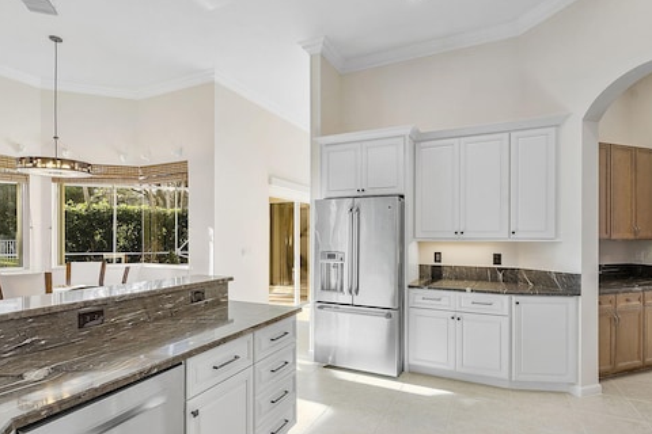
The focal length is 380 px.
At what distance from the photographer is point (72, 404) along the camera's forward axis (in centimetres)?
114

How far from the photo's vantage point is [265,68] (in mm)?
4993

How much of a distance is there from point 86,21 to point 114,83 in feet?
5.49

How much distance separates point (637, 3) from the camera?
296cm

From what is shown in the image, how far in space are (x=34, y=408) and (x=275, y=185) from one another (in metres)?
5.35

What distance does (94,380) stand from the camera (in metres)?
1.25

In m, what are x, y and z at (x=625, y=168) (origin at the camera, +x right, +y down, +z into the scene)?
(3.18, -0.50, 4.10)

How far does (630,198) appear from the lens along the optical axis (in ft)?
13.5

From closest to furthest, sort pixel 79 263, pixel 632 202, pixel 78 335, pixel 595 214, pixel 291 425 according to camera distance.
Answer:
pixel 78 335 → pixel 291 425 → pixel 595 214 → pixel 632 202 → pixel 79 263

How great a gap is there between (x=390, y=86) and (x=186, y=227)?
3.28 metres

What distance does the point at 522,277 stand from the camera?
375cm

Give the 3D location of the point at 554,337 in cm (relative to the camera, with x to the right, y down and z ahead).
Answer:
(197, 104, 324)

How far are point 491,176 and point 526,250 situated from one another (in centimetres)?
83

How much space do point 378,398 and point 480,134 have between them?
258cm

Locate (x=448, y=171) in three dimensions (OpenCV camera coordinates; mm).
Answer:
(1210, -441, 3792)

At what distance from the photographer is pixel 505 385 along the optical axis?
10.9 ft

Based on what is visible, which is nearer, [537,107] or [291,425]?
[291,425]

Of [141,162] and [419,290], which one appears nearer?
[419,290]

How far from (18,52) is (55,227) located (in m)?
2.26

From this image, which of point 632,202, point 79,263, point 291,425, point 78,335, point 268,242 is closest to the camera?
point 78,335

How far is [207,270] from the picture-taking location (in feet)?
16.4

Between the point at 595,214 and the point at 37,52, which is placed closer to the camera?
the point at 595,214

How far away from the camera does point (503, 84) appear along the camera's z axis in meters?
4.02
